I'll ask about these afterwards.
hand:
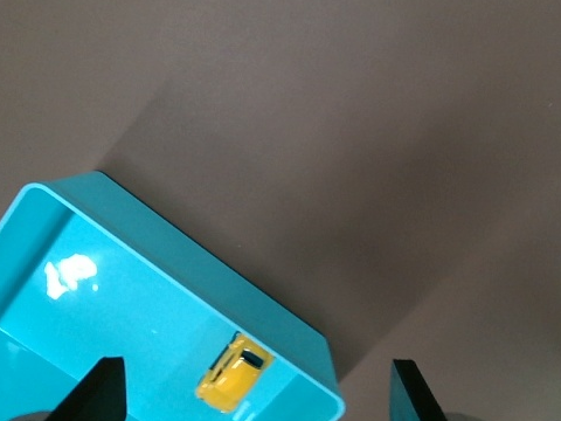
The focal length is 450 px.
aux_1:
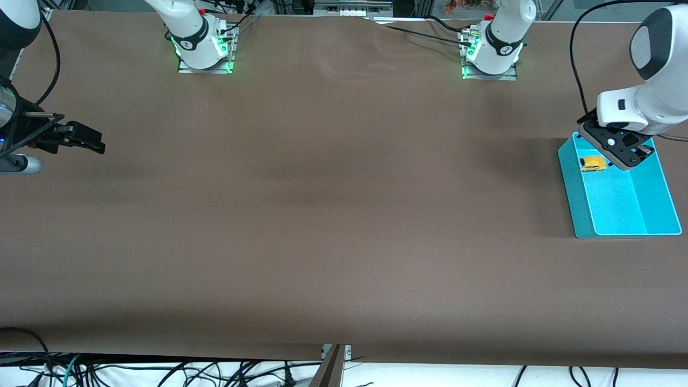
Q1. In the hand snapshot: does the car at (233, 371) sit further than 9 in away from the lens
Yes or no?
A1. Yes

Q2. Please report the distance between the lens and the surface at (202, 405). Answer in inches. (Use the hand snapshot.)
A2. 20.6 in

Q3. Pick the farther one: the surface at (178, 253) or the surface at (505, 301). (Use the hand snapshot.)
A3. The surface at (505, 301)

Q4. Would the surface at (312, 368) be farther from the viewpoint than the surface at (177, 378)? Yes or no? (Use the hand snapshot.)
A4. No

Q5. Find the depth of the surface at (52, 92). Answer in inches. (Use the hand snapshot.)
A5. 16.7 in

